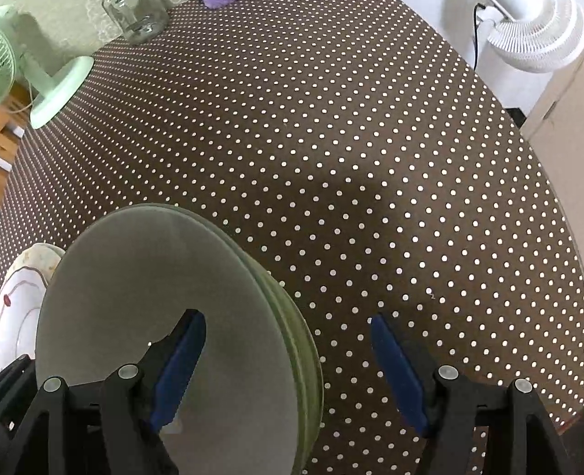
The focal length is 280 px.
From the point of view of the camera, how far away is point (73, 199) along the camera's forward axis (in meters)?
0.233

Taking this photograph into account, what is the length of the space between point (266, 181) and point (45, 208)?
28.3 centimetres

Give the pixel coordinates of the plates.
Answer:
(21, 308)

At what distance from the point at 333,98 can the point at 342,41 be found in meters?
0.092

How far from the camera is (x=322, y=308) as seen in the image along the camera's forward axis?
0.164 metres

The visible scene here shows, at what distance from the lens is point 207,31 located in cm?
28.5

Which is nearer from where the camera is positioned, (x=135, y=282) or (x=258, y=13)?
(x=135, y=282)

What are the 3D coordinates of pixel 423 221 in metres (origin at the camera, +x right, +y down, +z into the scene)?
(0.085, -0.010, 0.169)

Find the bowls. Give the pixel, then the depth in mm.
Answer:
(161, 294), 118 mm

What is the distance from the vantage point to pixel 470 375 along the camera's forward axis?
133mm

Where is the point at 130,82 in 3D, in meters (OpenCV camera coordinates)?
(-0.206, -0.199, 0.280)

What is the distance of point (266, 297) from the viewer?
6.8 centimetres

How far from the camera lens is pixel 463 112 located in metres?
0.190

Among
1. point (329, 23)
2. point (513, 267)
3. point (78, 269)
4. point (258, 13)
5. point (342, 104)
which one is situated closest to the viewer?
point (78, 269)

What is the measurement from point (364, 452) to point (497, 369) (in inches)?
3.88

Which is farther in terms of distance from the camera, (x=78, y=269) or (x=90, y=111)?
(x=90, y=111)

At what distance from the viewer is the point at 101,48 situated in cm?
36.1

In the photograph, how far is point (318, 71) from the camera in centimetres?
22.4

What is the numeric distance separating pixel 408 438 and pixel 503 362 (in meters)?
0.078
